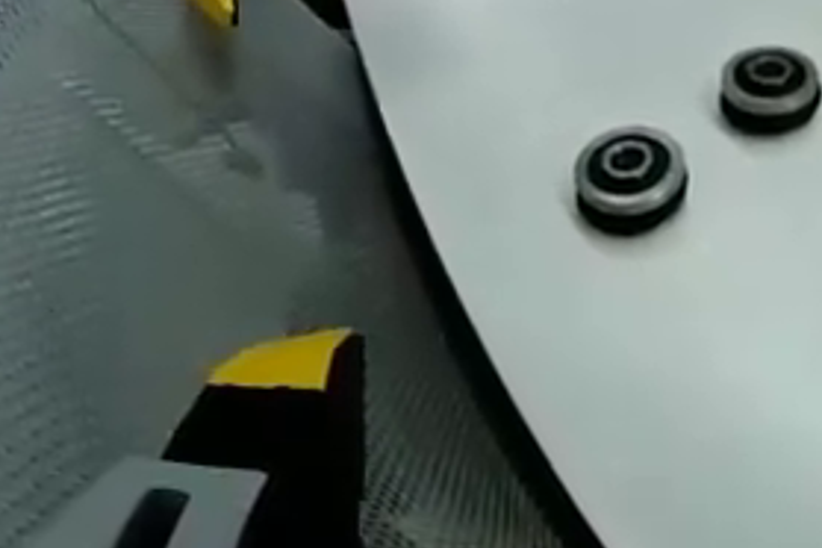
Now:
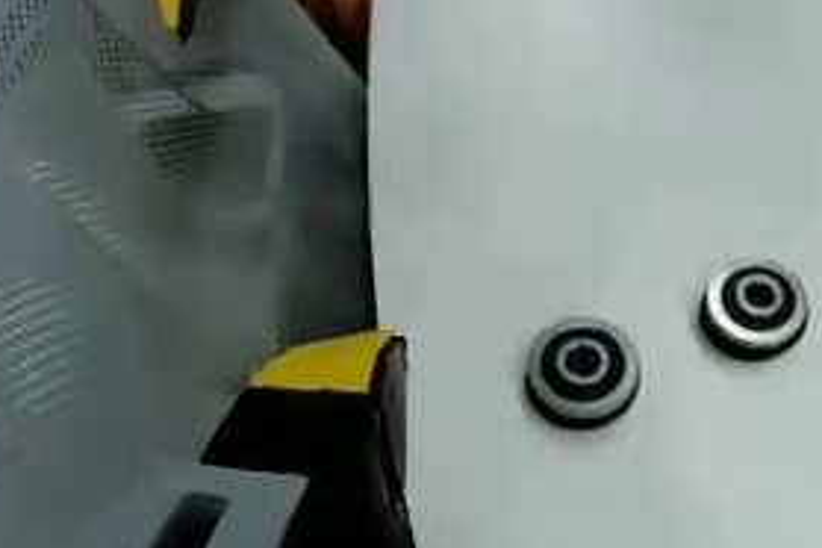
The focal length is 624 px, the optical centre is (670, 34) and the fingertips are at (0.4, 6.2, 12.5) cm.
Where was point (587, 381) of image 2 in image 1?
[636, 174]
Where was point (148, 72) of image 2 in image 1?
[168, 29]
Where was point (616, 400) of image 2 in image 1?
[667, 187]
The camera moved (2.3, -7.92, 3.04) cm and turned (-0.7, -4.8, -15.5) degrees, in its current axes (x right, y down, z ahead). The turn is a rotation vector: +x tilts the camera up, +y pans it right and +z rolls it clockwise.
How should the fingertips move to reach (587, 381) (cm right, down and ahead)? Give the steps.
Match in image 1: (636, 174)
Lens distortion: too large to triangulate
Estimated depth ~ 19.8 cm
Right of the camera ~ -3.0 cm
Down from the camera ~ 12.4 cm
From the fingertips = (right, down, depth) - fingertips = (-3.0, 12.4, 19.8) - (0.4, 6.2, 12.5) = (-3.4, 6.2, 7.3) cm
Between the fingers? no
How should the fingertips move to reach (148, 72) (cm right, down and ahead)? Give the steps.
Match in image 1: (168, 29)
Lens distortion: too large to triangulate
Estimated depth ~ 17.7 cm
Right of the camera ~ -20.0 cm
Down from the camera ~ 1.4 cm
From the fingertips = (right, down, depth) - fingertips = (-20.0, 1.4, 17.7) - (0.4, 6.2, 12.5) = (-20.4, -4.8, 5.2) cm
Between the fingers? no
